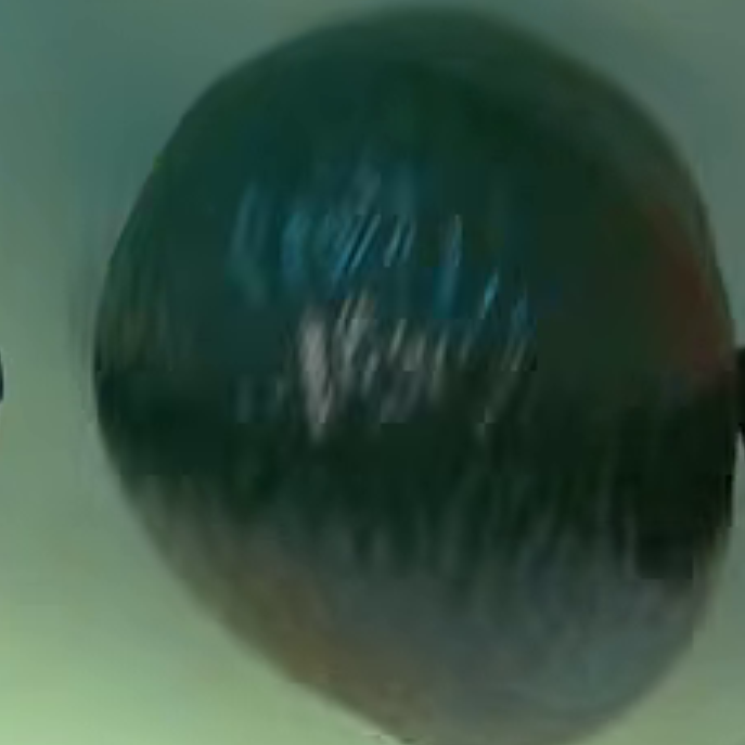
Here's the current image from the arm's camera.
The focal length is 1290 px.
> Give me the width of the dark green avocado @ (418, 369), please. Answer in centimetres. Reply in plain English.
The true width of the dark green avocado @ (418, 369) is 6.3 cm.
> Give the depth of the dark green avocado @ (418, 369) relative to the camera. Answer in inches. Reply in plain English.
The dark green avocado @ (418, 369) appears at a camera distance of 4.2 in.
